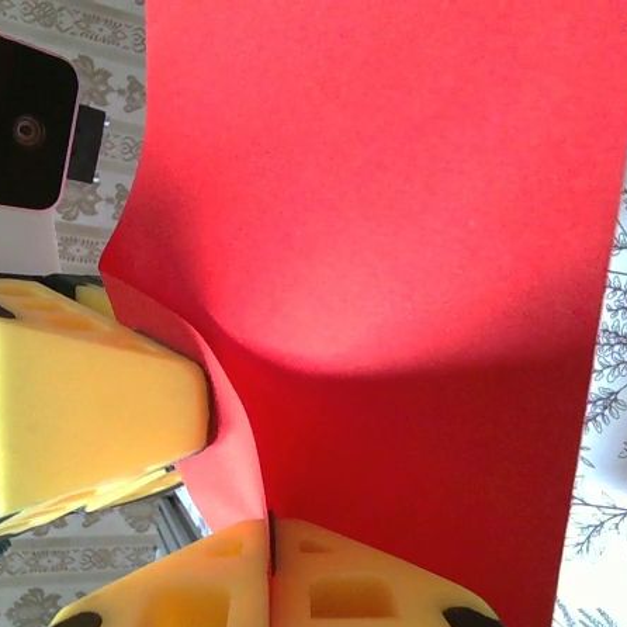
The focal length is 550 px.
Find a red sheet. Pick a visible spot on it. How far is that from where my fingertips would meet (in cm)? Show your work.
Where the fingertips would meet: pixel (271, 546), depth ≈ 9.3 cm
Red sheet: pixel (370, 207), depth ≈ 9.0 cm
Forward = object depth − fingertip depth = 9.0 − 9.3 = -0.3 cm
Right of the fingertips ≈ 1.6 cm
Down from the fingertips ≈ -5.7 cm
Straight-line distance = √(forward² + right² + down²) = √((-0.3)² + 1.6² + (-5.7)²) = 5.9 cm
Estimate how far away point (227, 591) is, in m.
0.069
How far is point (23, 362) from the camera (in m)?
0.089
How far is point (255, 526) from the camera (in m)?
0.086
